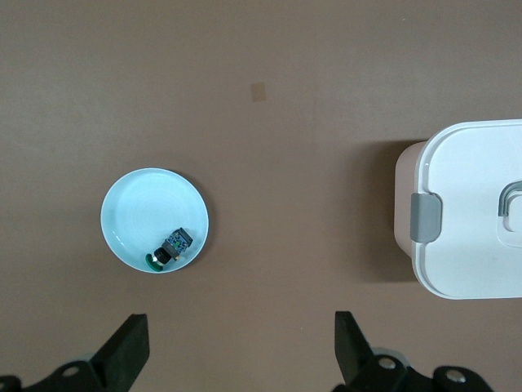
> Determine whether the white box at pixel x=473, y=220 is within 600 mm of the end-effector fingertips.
Yes.
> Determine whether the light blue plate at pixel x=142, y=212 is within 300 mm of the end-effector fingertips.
No.
